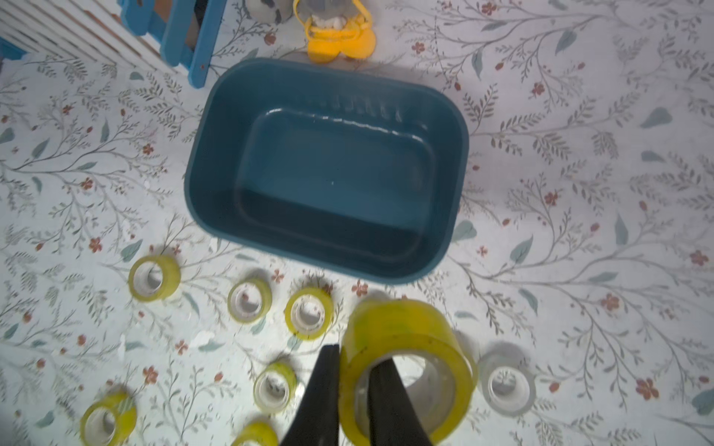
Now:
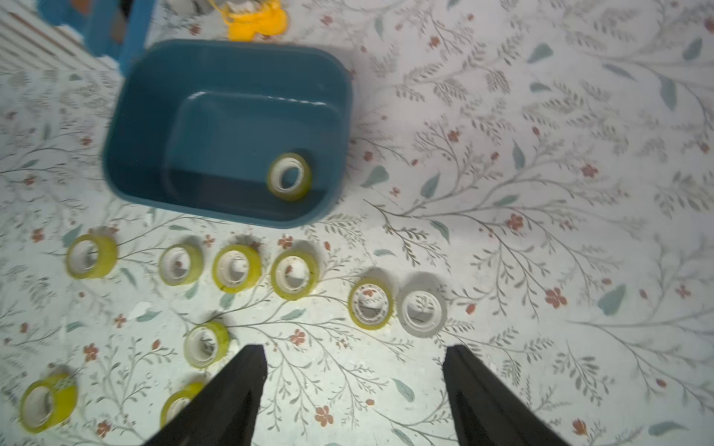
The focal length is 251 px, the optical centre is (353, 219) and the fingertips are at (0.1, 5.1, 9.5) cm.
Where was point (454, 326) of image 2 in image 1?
[535, 403]
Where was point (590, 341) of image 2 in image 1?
[679, 439]
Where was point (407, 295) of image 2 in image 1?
[494, 369]
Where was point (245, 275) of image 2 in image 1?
[320, 322]
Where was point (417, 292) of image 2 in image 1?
[505, 368]
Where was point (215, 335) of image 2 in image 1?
[285, 381]
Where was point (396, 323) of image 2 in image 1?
[476, 392]
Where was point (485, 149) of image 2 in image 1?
[584, 219]
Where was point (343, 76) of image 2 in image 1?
[459, 123]
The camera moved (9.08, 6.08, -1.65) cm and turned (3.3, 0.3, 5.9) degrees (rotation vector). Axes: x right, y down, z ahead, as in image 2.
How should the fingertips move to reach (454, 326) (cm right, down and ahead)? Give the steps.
Same point in image 1: (535, 403)
Lens distortion: small
Without the rotation = (535, 403) rotated by (-3.3, -0.3, -5.9) degrees = (560, 405)
Disparity in x = 560 - 454 = 106 px
Pixels from centre = 560 - 353 = 207 px
Depth = (focal length * move right - pixels from centre * move ahead) / disparity = (251 * 9.08 - 207 * (-1.65)) / 106 = (2279.08 - (-341.55)) / 106 = 2620.63 / 106 = 24.7 cm
Right of the camera ~ 9.9 cm
Down from the camera ~ 9.9 cm
From the fingertips = (right, down, depth) - fingertips = (9.9, 9.9, 24.7) - (0.1, 5.1, 9.5) = (9.8, 4.8, 15.2) cm
If I closed now, would that point be between the fingertips? no
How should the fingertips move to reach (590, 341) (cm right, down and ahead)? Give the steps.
Same point in image 1: (679, 439)
Lens distortion: small
Without the rotation = (679, 439) rotated by (-3.3, -0.3, -5.9) degrees = (714, 427)
Disparity in x = 714 - 590 = 124 px
Pixels from centre = 714 - 353 = 361 px
Depth = (focal length * move right - pixels from centre * move ahead) / disparity = (251 * 9.08 - 361 * (-1.65)) / 124 = (2279.08 - (-595.65)) / 124 = 2874.73 / 124 = 23.2 cm
Right of the camera ~ 22.0 cm
Down from the camera ~ 10.6 cm
From the fingertips = (right, down, depth) - fingertips = (22.0, 10.6, 23.2) - (0.1, 5.1, 9.5) = (21.9, 5.5, 13.7) cm
If I closed now, would that point be between the fingertips? no
